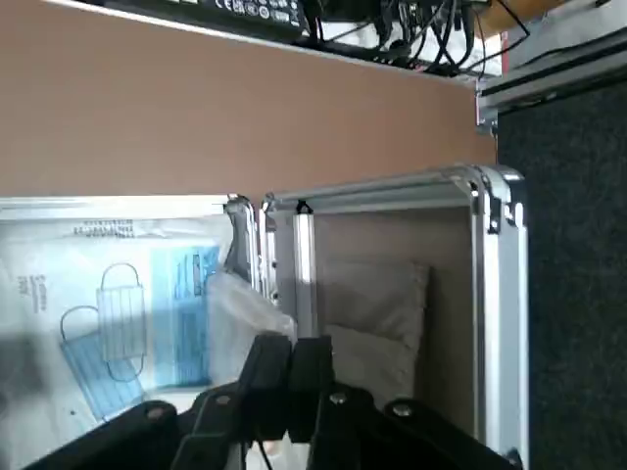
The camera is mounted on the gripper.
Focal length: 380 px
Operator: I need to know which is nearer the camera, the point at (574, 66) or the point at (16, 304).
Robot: point at (16, 304)
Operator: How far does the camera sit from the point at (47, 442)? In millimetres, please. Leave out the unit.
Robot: 224
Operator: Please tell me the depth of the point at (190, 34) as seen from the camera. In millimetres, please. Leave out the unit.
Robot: 345
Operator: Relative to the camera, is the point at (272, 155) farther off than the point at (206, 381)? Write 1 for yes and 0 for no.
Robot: 1
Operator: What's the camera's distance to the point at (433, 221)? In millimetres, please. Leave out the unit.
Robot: 181
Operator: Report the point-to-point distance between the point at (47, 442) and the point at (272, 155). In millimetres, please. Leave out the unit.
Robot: 290
